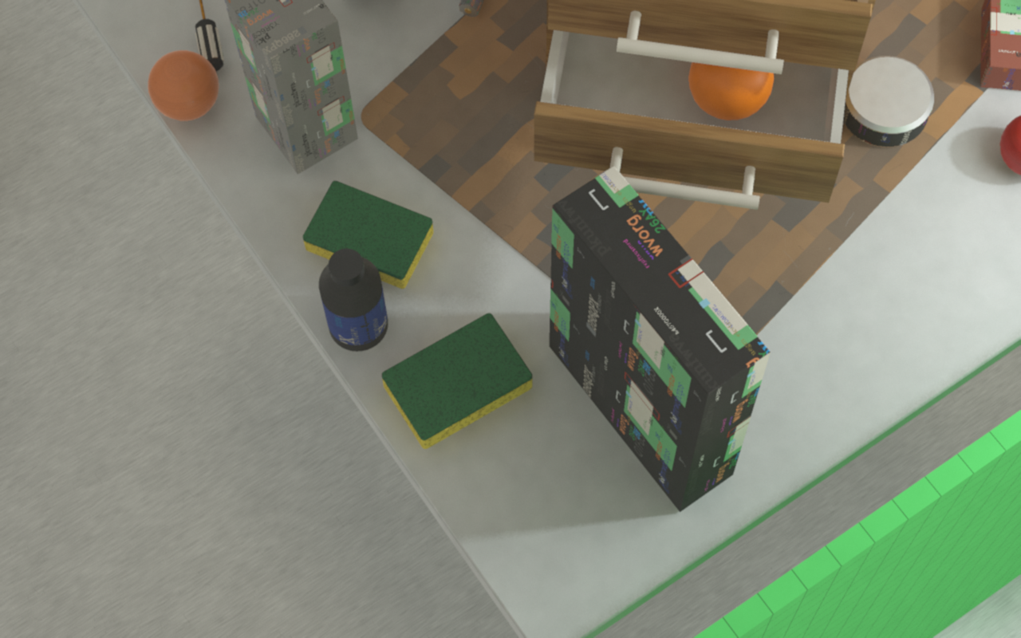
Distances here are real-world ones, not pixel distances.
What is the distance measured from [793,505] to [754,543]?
0.254ft

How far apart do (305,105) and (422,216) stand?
5.83 inches

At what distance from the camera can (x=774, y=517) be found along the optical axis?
252.2cm

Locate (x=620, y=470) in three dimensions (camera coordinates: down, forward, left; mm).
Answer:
(134, 1630, -97)

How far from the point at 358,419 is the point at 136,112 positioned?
1.999 feet

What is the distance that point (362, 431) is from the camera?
101.55 inches

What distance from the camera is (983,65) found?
5.829 ft

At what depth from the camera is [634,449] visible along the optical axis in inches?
63.89

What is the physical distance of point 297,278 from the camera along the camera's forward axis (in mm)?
1710

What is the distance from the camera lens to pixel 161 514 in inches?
99.71

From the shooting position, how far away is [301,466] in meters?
2.56

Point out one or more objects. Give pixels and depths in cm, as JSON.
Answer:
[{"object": "ball", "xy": [183, 85], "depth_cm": 172.4}, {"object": "sponge", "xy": [369, 231], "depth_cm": 169.9}]

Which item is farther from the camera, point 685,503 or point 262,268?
point 262,268

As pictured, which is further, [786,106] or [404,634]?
[404,634]

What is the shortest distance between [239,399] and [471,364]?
1023mm

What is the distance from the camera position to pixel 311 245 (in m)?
1.70

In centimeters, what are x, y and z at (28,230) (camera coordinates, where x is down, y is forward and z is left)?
(-13.1, 271.3, 70.9)

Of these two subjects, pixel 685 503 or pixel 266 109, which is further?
pixel 266 109
